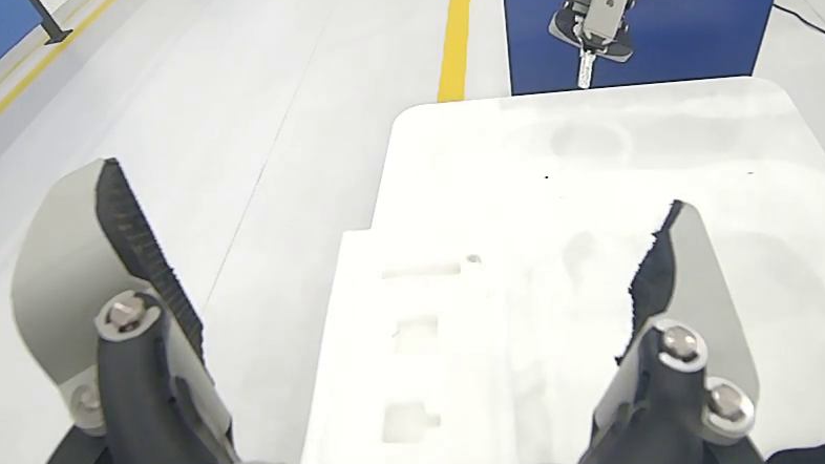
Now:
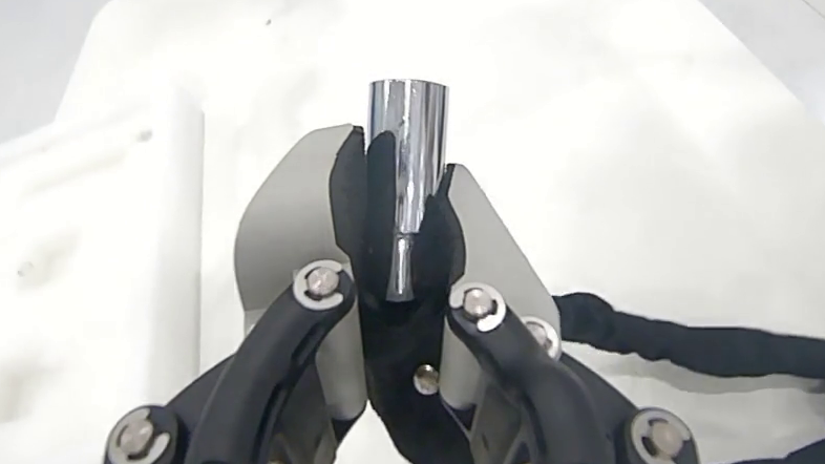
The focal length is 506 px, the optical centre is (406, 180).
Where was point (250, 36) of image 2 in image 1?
[530, 184]
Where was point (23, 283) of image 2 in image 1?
[397, 347]
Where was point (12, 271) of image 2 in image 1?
[385, 334]
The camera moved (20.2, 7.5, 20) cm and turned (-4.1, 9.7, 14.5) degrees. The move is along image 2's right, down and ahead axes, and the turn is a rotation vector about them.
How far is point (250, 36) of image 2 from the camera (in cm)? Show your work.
Match in image 1: (530, 184)
Lens distortion: small
Without the rotation = (530, 184) rotated by (4.1, -9.7, -14.5) degrees = (436, 129)
Parallax in x = 436 - 250 = 186 px
Pixels from centre = 436 - 406 = 30 px
Depth = (focal length * move right - pixels from centre * move ahead) / parallax = (506 * 20.2 - 30 * 20) / 186 = (10221.2 - 600) / 186 = 9621.2 / 186 = 51.7 cm
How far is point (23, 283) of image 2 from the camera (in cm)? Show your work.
Match in image 1: (397, 347)
Lens distortion: too large to triangulate
Depth ≈ 33.3 cm
